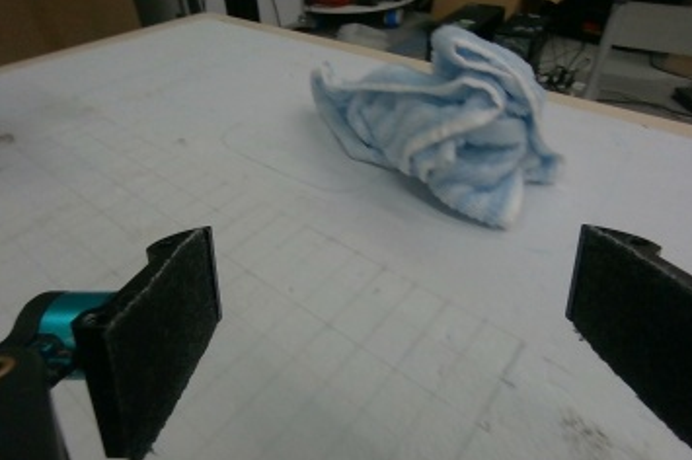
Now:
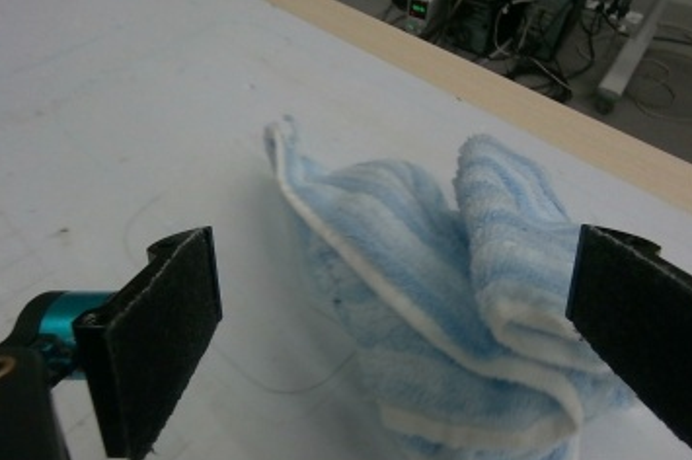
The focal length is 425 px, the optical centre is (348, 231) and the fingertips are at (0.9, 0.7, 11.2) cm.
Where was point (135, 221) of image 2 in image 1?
[228, 133]
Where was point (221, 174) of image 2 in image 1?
[280, 112]
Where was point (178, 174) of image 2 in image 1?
[251, 114]
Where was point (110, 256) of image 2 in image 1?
[214, 147]
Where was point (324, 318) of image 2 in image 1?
[360, 162]
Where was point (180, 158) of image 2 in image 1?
[250, 108]
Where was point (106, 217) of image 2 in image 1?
[207, 133]
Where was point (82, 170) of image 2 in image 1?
[186, 115]
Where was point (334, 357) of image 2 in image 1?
[369, 176]
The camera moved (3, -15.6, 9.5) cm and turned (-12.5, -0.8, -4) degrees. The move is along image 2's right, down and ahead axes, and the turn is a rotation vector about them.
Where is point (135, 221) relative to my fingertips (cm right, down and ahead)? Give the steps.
Match in image 1: (228, 133)
Lens distortion: small
Corrected for the turn = (228, 133) rotated by (12.5, 0.8, 4) degrees = (236, 20)
Disparity in y = 20 - 221 = -201 px
Pixels from centre = 20 - 231 = -211 px
Depth = (focal length · move down - pixels from centre · move ahead) / disparity = (425 · (-15.6) - (-211) · 9.5) / (-201) = (-6630 - (-2004.5)) / (-201) = -4625.5 / (-201) = 23.0 cm
Right of the camera = (x - centre x) · depth / focal length = (135 - 348) · 23.0 / 425 = -11.5 cm
Down from the camera = (y - centre y) · depth / focal length = (221 - 231) · 23.0 / 425 = -0.5 cm
Offset = (right, down, depth) - fingertips = (-11.5, -0.5, 23.0) - (0.9, 0.7, 11.2) = (-12.4, -1.2, 11.8) cm
Between the fingers? no
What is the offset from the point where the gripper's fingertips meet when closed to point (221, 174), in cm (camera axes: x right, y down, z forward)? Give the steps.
Match in image 1: (280, 112)
Lens distortion: small
Corrected for the turn = (280, 112) rotated by (12.5, 0.8, 4) degrees = (293, -1)
Disparity in y = -1 - 174 = -175 px
Pixels from centre = -1 - 231 = -232 px
Depth = (focal length · move down - pixels from centre · move ahead) / disparity = (425 · (-15.6) - (-232) · 9.5) / (-175) = (-6630 - (-2204)) / (-175) = -4426 / (-175) = 25.3 cm
Right of the camera = (x - centre x) · depth / focal length = (221 - 348) · 25.3 / 425 = -7.6 cm
Down from the camera = (y - centre y) · depth / focal length = (174 - 231) · 25.3 / 425 = -3.4 cm
Offset = (right, down, depth) - fingertips = (-7.6, -3.4, 25.3) - (0.9, 0.7, 11.2) = (-8.5, -4.1, 14.1) cm
Between the fingers? no
